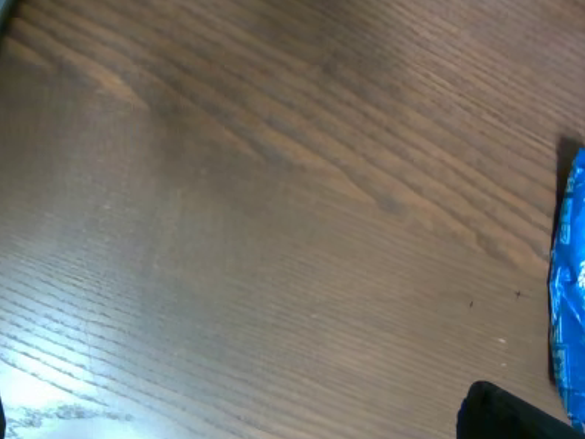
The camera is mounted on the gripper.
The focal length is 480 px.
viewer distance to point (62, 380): 0.270 m
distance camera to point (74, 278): 0.271 m
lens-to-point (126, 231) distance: 0.280 m
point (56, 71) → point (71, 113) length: 0.025 m
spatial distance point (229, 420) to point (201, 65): 0.226 m
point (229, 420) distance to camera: 0.305 m
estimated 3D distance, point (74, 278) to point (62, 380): 0.063 m
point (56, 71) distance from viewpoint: 0.265 m
